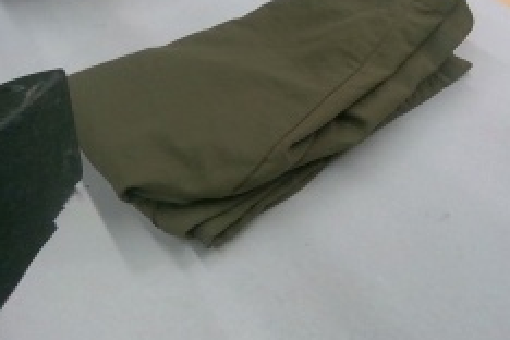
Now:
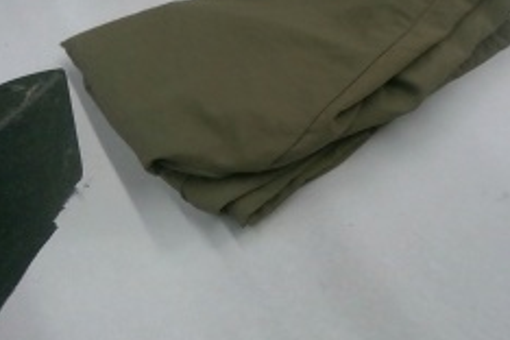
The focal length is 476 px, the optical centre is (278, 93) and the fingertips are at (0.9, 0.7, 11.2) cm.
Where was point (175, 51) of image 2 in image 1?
[148, 92]
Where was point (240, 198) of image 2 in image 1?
[205, 222]
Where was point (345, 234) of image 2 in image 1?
[301, 253]
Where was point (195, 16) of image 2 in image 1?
[167, 61]
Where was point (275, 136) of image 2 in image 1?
[236, 165]
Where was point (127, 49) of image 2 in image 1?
[105, 91]
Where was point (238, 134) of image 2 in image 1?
[203, 164]
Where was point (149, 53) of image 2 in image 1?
[125, 94]
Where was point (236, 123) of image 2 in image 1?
[201, 154]
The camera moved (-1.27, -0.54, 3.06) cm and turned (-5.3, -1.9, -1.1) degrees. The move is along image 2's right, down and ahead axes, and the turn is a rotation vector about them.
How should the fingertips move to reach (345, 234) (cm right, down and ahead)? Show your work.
Match in image 1: (301, 253)
Lens distortion: small
Corrected for the turn = (301, 253) rotated by (5.3, 1.9, 1.1) degrees = (313, 206)
Parallax in x = 313 - 345 = -32 px
Pixels from centre = 313 - 278 = 35 px
Depth = (focal length * move right - pixels from centre * move ahead) / parallax = (476 * (-1.27) - 35 * 3.06) / (-32) = (-604.52 - 107.1) / (-32) = -711.62 / (-32) = 22.2 cm
Right of the camera = (x - centre x) * depth / focal length = (345 - 278) * 22.2 / 476 = 3.1 cm
Down from the camera = (y - centre y) * depth / focal length = (234 - 93) * 22.2 / 476 = 6.6 cm
Offset = (right, down, depth) - fingertips = (3.1, 6.6, 22.2) - (0.9, 0.7, 11.2) = (2.2, 5.9, 11.0) cm
Between the fingers? no
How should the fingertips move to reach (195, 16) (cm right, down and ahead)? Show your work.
Match in image 1: (167, 61)
Lens distortion: small, but the shift is too small to rely on once the turn is undone
Depth by eye: about 29.4 cm
Right of the camera = (x - centre x) * depth / focal length = (195 - 278) * 29.4 / 476 = -5.1 cm
Down from the camera = (y - centre y) * depth / focal length = (16 - 93) * 29.4 / 476 = -4.8 cm
Offset = (right, down, depth) - fingertips = (-5.1, -4.8, 29.4) - (0.9, 0.7, 11.2) = (-6.0, -5.5, 18.2) cm
Between the fingers? no
